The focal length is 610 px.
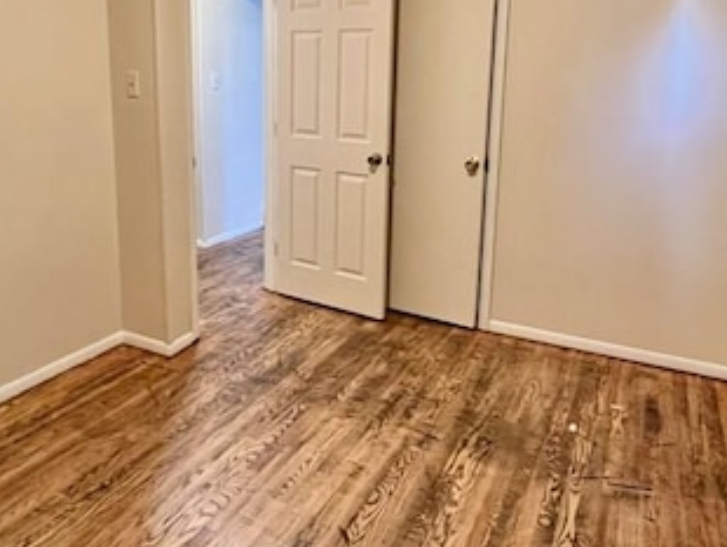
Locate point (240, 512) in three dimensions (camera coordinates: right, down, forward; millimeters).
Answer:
(-393, 729, 2069)

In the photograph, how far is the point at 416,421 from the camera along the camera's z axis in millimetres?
2593

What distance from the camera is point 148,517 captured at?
2.03m

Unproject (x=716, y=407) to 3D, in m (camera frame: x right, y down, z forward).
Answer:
(1.49, 0.53, 2.75)

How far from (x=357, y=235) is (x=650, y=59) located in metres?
1.73

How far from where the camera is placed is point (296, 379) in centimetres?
288

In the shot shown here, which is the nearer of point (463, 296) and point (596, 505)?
point (596, 505)

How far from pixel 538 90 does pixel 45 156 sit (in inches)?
90.9

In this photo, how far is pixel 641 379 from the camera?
9.73 feet

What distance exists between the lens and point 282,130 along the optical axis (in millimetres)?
3573

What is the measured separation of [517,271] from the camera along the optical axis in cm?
326

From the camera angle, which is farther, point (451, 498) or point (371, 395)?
point (371, 395)

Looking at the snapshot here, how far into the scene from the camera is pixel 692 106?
2.66m

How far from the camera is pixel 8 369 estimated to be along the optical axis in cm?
262

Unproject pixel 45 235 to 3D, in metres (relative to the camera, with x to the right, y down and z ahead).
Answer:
(-1.39, -0.18, 2.64)

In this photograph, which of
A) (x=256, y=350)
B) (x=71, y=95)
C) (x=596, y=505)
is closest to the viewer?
(x=596, y=505)

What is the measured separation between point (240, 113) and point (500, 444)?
3.52 meters

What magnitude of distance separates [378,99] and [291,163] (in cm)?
73

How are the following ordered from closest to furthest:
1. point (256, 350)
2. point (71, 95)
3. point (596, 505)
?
point (596, 505), point (71, 95), point (256, 350)

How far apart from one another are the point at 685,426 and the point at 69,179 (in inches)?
111

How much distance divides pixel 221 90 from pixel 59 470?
326 centimetres

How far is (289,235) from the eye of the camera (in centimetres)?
375

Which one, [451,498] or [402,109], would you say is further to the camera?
[402,109]
